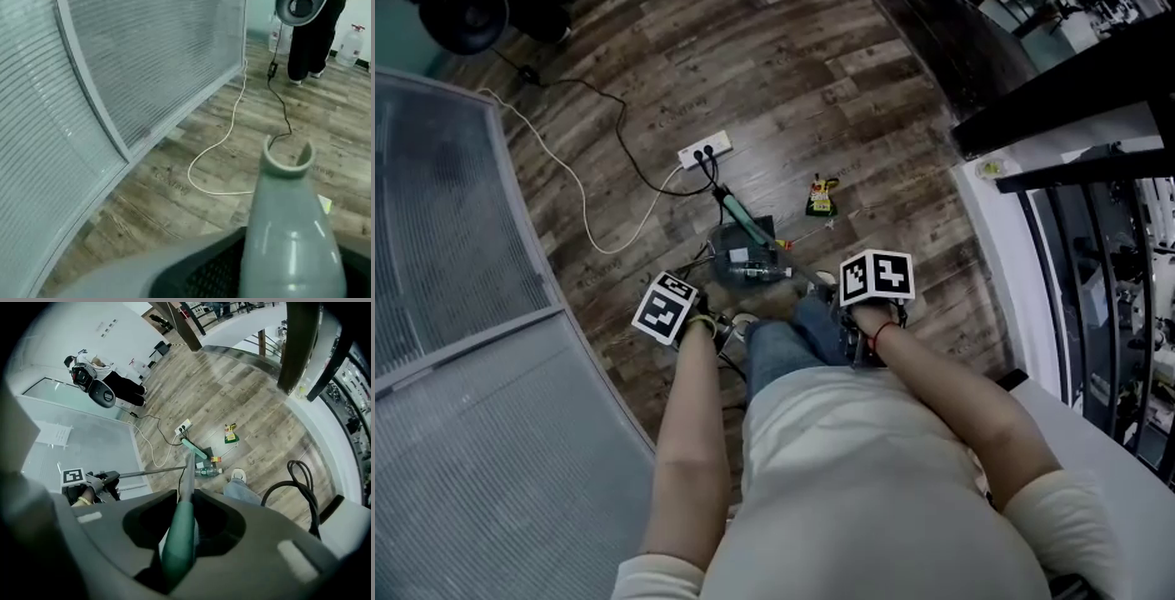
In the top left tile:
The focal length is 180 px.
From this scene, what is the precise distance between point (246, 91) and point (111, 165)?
1.127 m

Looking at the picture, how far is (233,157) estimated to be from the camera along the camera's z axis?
0.990m

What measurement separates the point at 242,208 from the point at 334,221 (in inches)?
17.84

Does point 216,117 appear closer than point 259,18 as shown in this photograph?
Yes

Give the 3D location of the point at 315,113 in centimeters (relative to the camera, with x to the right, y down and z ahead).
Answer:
(94.8, -27.2, 108.2)

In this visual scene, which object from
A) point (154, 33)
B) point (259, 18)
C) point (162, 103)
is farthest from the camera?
point (259, 18)

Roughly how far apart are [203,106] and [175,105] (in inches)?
9.17

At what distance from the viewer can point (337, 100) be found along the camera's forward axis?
1.135m

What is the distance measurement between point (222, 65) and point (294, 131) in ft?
2.806

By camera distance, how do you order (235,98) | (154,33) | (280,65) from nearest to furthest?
1. (154,33)
2. (235,98)
3. (280,65)

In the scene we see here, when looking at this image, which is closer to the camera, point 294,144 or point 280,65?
point 294,144

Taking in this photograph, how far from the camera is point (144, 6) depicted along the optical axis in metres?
0.772

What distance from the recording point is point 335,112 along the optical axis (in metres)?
1.045

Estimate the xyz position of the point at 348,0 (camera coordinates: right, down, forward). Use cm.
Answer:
(174.6, -189.6, 115.2)

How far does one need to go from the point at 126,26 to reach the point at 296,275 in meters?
0.988

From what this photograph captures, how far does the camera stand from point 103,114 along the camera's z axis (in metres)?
0.848

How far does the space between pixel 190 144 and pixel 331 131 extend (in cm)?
95.8

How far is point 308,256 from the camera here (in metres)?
0.060

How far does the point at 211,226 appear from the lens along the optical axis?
30.55 inches

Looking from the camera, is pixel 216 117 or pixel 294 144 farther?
pixel 216 117

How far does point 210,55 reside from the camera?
4.195 ft

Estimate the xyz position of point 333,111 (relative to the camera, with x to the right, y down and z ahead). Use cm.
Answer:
(113.1, -30.7, 106.2)

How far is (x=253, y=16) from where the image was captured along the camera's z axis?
2.030m
